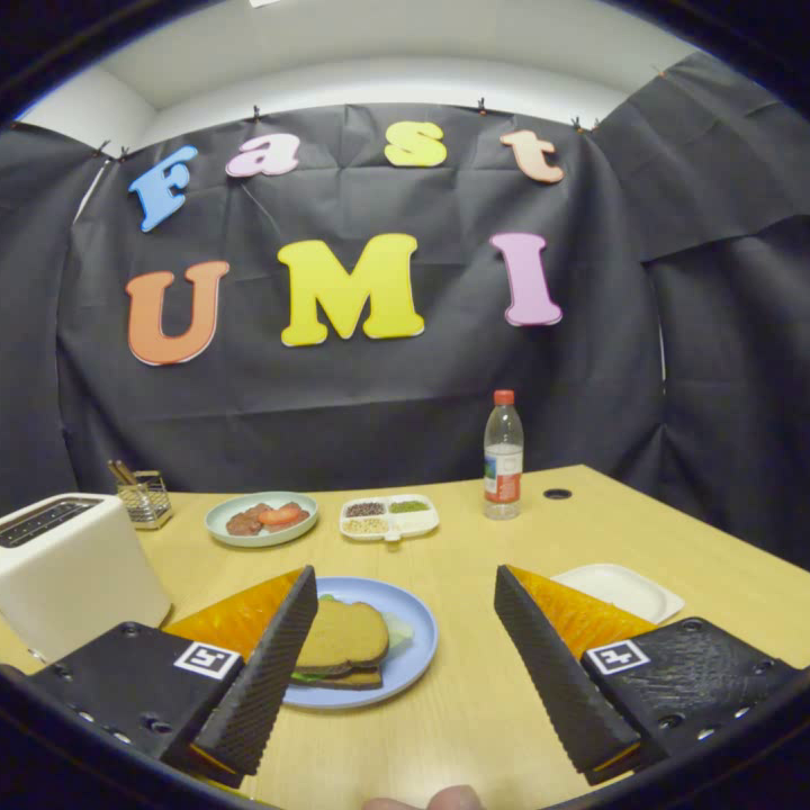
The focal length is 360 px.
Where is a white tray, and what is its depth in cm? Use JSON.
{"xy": [408, 524], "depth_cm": 54.1}
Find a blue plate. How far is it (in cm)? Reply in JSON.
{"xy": [353, 588], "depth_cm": 34.5}
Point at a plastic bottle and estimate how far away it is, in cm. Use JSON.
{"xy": [503, 442], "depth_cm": 54.0}
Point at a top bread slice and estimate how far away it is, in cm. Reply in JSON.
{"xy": [348, 639], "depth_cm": 23.6}
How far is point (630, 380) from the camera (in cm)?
91.3
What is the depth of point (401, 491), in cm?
72.6
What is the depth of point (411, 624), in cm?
28.4
